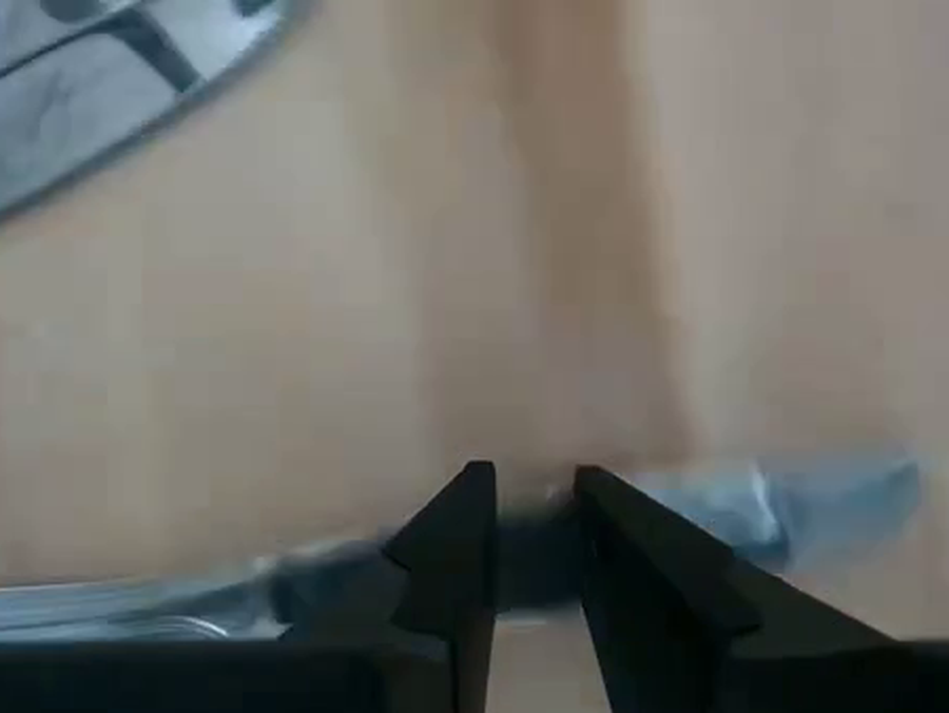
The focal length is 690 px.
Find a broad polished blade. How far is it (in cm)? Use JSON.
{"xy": [30, 129], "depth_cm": 11.6}
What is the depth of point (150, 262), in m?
0.118
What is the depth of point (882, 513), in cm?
12.2
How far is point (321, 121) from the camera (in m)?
0.121
